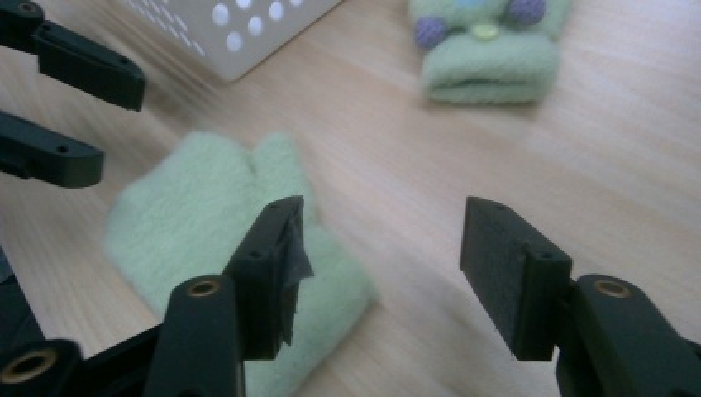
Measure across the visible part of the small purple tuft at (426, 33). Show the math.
Real span ≈ 1.4 cm
Edges: (415, 33), (445, 33)
Span in the image = 445 - 415 = 30 px
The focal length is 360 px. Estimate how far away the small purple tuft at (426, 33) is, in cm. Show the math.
Distance = focal length × real span / span in the image = 360 × 1.4 / 30 = 16.8 cm
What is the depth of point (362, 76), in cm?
19.1
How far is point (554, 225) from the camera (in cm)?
13.2
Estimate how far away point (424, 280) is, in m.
0.131
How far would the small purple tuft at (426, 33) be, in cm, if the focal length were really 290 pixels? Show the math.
Distance = focal length × real span / span in the image = 290 × 1.4 / 30 = 13.5 cm
